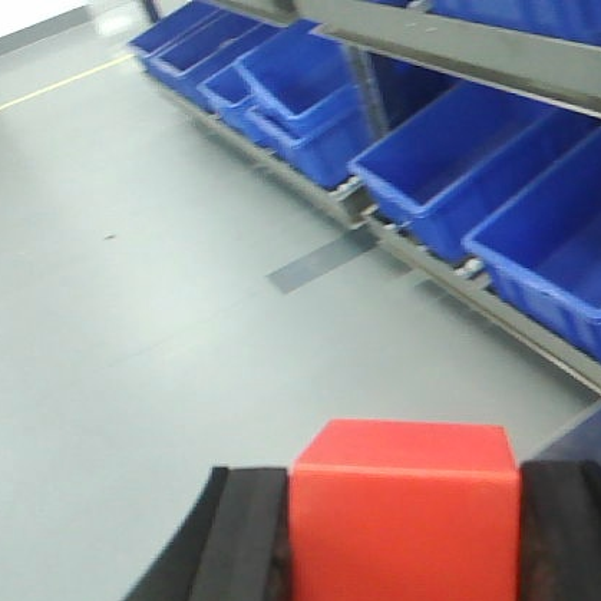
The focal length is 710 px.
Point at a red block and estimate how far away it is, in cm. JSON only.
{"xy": [405, 508], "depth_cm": 10.2}
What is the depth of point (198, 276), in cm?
192.5
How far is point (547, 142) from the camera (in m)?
1.42
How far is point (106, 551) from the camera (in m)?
1.38
